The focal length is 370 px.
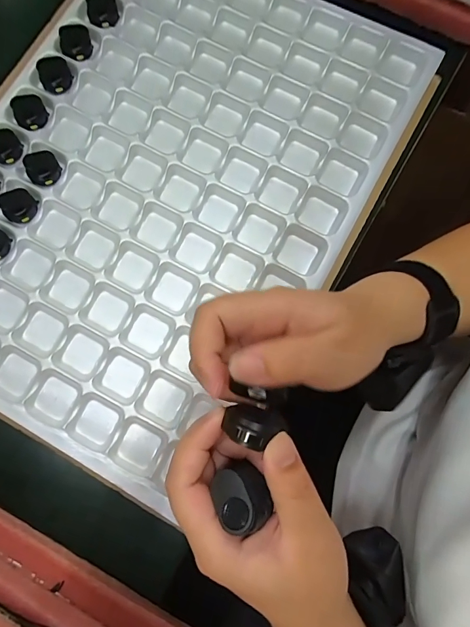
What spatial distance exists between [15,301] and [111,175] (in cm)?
14.9

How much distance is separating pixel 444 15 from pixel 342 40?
10.0cm

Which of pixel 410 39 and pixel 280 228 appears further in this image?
pixel 410 39

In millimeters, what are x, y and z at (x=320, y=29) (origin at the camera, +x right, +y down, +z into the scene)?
(80, -290, 421)

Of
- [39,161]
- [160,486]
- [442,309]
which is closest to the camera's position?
[442,309]

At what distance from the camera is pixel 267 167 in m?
0.373

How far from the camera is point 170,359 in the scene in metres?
0.327

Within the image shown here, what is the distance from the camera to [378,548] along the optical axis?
0.836ft

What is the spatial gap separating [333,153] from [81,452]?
1.187 feet

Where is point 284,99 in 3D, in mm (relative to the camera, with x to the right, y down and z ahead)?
(43, -214, 402)

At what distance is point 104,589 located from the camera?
26.5cm

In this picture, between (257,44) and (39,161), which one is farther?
(257,44)

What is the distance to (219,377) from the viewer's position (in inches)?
6.96

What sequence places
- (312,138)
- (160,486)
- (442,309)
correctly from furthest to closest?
1. (312,138)
2. (160,486)
3. (442,309)

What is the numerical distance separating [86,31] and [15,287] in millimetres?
270

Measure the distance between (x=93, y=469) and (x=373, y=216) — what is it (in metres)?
0.355

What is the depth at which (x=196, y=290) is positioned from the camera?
34.0 centimetres

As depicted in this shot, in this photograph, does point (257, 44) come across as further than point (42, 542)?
Yes

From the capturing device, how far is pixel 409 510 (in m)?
0.302

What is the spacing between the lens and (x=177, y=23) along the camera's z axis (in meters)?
0.399

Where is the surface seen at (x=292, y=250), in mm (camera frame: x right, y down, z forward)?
(48, -58, 369)

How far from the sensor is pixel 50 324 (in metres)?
0.321

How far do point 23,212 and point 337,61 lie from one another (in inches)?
13.58
